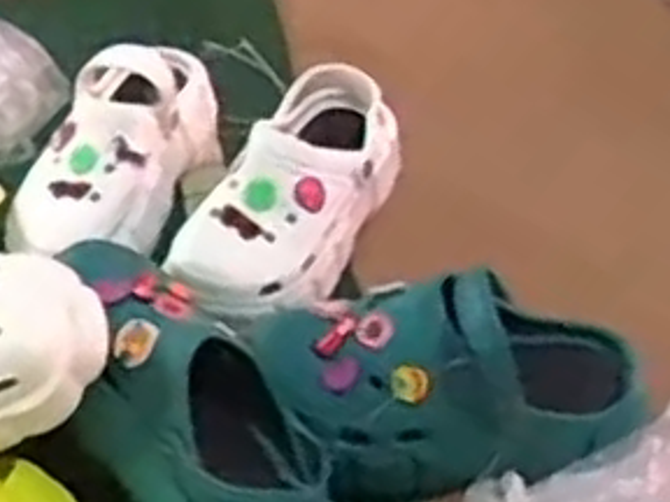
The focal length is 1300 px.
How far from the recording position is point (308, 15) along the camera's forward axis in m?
1.135

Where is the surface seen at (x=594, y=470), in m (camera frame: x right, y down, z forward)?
(0.160, 0.136, 0.820)

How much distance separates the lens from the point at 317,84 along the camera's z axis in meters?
0.988

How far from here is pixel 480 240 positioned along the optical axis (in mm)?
1064

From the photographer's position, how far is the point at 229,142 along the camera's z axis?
1.017m

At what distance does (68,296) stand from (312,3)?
45.9cm

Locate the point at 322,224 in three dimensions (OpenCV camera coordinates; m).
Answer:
(-0.010, -0.019, 0.927)

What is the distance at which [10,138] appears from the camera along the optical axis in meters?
1.044

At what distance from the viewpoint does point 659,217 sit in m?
1.033

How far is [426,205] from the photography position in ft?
3.513

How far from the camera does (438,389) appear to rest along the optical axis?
2.670ft

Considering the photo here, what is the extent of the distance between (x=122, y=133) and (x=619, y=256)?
1.310 ft

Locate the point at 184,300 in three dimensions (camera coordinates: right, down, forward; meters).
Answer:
(-0.097, 0.032, 0.834)

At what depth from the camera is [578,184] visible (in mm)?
1049
